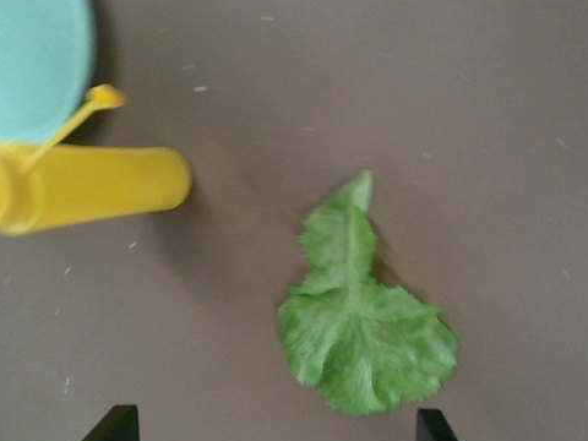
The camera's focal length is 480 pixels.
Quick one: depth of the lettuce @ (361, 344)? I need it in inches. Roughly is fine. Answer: 13
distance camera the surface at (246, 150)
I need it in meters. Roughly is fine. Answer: 0.35
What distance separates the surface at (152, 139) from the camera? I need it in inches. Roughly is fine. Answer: 15
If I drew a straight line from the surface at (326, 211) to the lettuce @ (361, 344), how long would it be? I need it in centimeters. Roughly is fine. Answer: 10
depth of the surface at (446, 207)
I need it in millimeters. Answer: 303
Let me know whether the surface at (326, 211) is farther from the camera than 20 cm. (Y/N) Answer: Y
